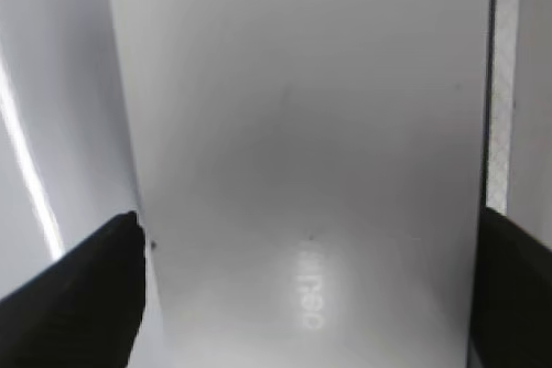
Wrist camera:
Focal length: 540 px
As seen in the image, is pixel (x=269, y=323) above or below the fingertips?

In the image, pixel (x=269, y=323) is below the fingertips.

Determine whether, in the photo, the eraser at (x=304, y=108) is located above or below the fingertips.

In the photo, the eraser at (x=304, y=108) is above the fingertips.

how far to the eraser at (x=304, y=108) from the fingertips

Distance is 0.042 m.

